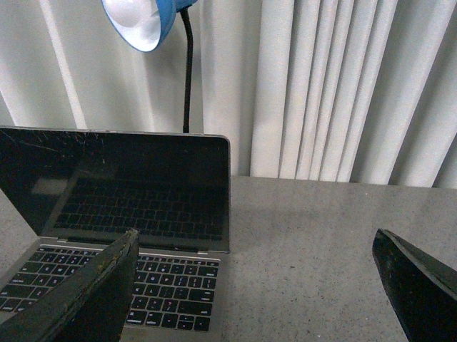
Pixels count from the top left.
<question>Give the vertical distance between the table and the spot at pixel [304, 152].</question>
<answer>roughly 6.9 cm</answer>
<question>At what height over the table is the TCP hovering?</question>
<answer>roughly 25.6 cm</answer>
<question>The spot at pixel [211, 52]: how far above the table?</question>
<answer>roughly 25.5 cm</answer>
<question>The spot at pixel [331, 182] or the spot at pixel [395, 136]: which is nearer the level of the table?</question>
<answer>the spot at pixel [331, 182]</answer>
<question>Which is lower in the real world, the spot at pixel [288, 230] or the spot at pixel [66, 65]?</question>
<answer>the spot at pixel [288, 230]</answer>
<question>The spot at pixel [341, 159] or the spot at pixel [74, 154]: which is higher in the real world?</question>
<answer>the spot at pixel [74, 154]</answer>
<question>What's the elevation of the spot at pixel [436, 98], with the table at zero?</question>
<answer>roughly 18.4 cm</answer>
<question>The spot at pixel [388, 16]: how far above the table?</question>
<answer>roughly 31.4 cm</answer>
